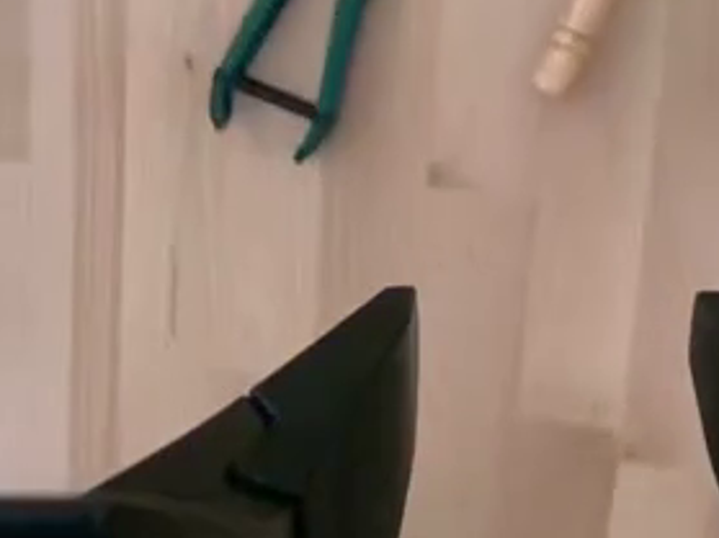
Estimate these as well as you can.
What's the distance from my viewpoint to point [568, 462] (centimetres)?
37.3cm from the camera.
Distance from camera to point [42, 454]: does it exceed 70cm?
Nope
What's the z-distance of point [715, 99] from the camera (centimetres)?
Estimated at 32.2cm.
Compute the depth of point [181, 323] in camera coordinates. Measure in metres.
Its depth is about 0.406m.
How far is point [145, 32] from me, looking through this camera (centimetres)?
I'd say 37.9cm.
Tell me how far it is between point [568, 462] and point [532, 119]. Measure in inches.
roughly 6.0in
